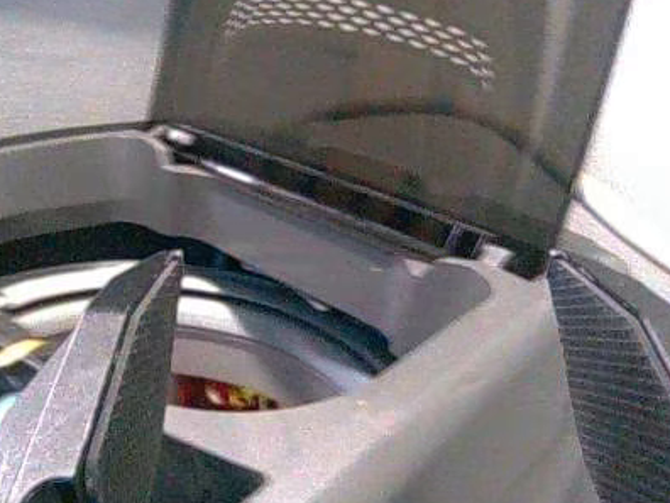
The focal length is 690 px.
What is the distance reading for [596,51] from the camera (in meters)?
0.41

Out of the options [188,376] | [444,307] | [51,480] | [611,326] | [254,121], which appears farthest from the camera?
[188,376]

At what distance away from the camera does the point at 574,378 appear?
0.352ft

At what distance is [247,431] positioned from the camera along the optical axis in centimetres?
25.0

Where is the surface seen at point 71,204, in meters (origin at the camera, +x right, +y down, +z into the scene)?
(-0.232, -0.042, 0.587)

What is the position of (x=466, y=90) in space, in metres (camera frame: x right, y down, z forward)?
(0.090, -0.111, 0.468)

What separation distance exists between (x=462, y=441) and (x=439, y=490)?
0.077 ft

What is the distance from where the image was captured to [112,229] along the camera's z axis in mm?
626

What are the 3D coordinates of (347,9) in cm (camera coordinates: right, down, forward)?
(1.0, -18.8, 51.6)

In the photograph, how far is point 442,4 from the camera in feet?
1.53

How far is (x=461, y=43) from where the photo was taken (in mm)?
464

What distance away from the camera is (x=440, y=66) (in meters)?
0.48

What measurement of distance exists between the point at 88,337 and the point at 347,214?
44.5cm

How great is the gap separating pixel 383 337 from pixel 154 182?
246 mm

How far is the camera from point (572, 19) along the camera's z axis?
41.3 cm

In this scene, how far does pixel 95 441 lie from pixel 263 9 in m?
0.55

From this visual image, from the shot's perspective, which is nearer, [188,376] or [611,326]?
[611,326]

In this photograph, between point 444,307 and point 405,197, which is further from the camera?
point 405,197

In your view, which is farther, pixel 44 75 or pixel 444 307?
pixel 44 75

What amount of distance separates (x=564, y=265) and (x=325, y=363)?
1.637ft

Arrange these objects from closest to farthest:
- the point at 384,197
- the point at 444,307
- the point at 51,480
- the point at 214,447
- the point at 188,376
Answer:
the point at 51,480 → the point at 214,447 → the point at 444,307 → the point at 384,197 → the point at 188,376

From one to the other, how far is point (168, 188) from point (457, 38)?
11.34 inches

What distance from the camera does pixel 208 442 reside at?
241 millimetres
